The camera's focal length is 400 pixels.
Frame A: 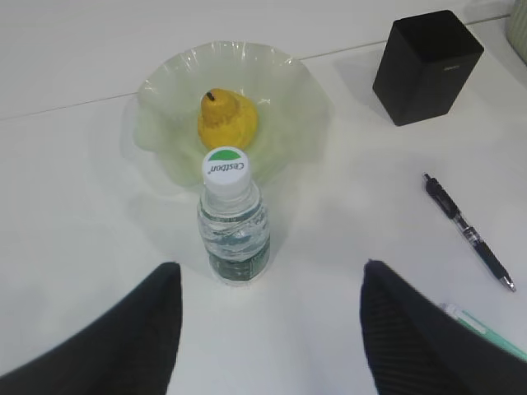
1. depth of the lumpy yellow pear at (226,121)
Around 17.0 inches.
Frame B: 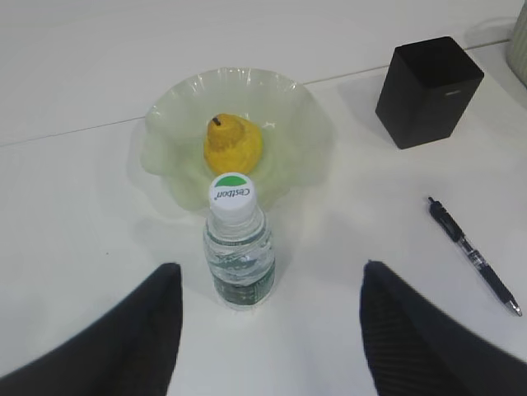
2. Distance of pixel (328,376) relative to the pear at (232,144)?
Around 9.7 inches.
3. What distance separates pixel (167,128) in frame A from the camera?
Around 18.8 inches.
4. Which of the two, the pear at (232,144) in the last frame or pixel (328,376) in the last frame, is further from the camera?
The pear at (232,144) in the last frame.
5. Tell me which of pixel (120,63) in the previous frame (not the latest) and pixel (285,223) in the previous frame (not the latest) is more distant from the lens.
Pixel (120,63) in the previous frame (not the latest).
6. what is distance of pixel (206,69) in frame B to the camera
Around 23.6 inches.
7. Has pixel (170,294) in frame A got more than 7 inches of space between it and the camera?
No.
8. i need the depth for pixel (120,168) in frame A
Around 18.8 inches.
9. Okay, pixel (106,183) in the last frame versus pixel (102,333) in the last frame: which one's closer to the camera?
Pixel (102,333) in the last frame.
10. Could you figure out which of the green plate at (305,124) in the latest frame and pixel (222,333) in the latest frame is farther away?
The green plate at (305,124) in the latest frame.
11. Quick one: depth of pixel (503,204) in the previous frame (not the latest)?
Around 17.7 inches.
